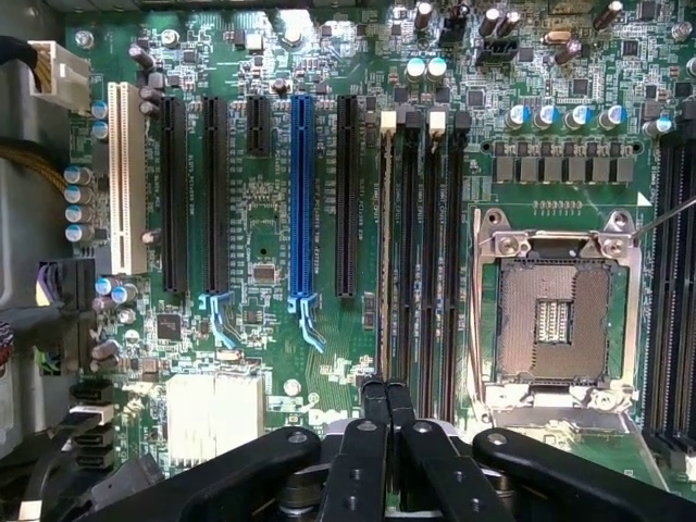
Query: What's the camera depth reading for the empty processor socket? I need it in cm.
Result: Around 19.6 centimeters.
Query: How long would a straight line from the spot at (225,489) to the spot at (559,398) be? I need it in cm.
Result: Around 16.7 centimeters.
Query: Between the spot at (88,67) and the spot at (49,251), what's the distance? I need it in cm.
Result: Around 8.9 centimeters.
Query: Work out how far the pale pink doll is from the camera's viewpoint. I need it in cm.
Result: Not in view.
